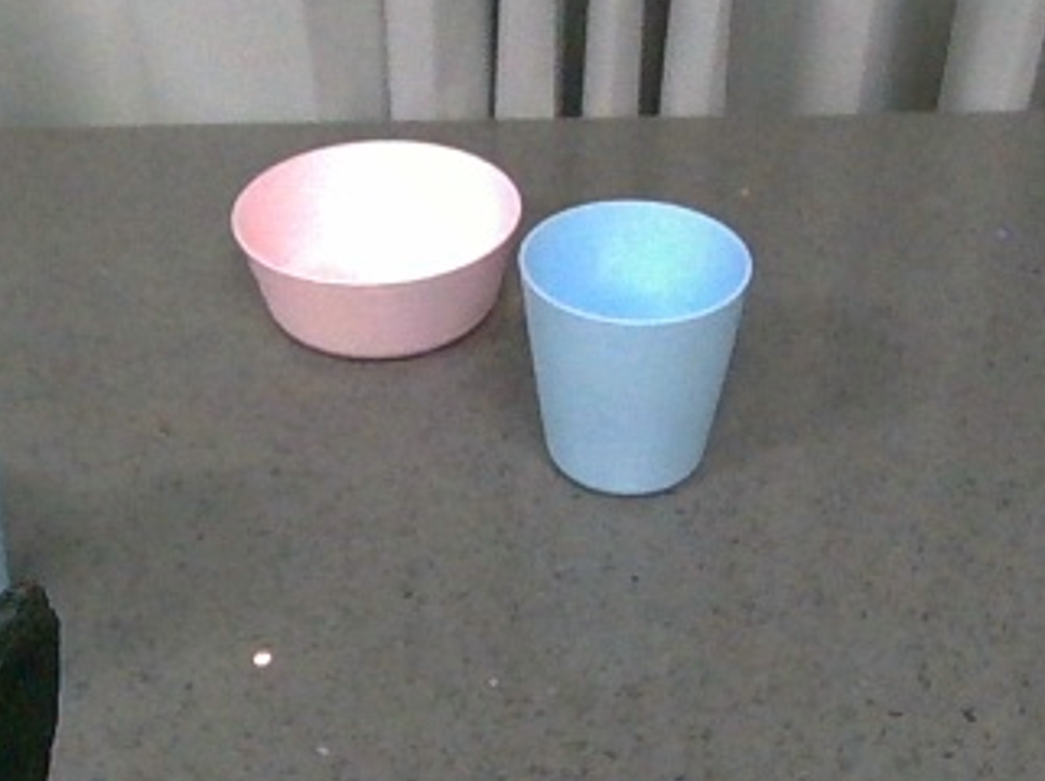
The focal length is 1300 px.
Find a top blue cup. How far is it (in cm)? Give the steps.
Position in the image: (636, 287)
Opposite edges: (636, 200), (636, 493)
Size in the image = 493 - 200 = 293 px
Actual size ≈ 10.3 cm
Depth = focal length * actual size / size in the image = 1300 * 10.3 / 293 = 45.7 cm
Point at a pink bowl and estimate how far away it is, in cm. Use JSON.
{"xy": [376, 242], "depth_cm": 59.5}
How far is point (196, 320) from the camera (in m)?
0.56
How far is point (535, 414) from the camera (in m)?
0.50
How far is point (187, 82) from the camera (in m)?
0.73
